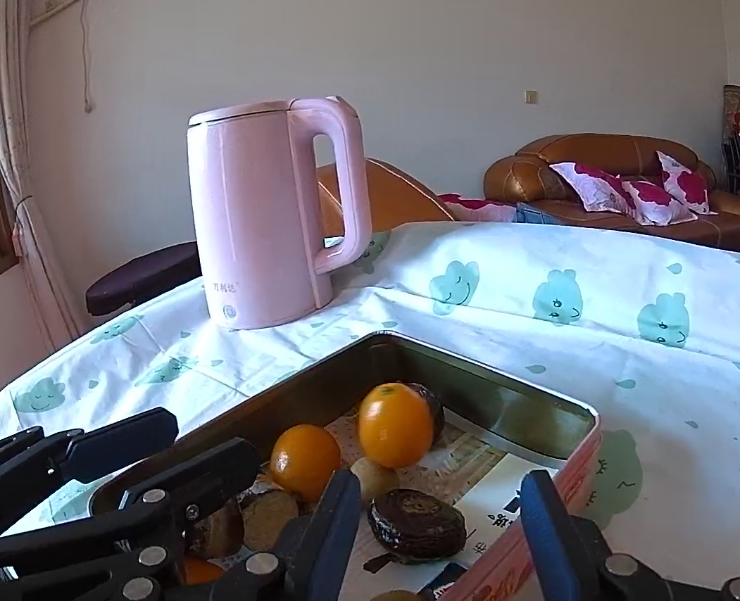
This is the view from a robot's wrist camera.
As for the point at [659, 537] and the point at [401, 167], the farther away is the point at [401, 167].
The point at [416, 55] lies at roughly 84.3 in from the camera.
The distance of the point at [675, 536] from the point at [562, 388] is about 5.0 in.
The point at [562, 388] lies at roughly 9.8 in from the camera.
Between the point at [167, 310] and the point at [614, 58], the object deeper in the scene is the point at [614, 58].
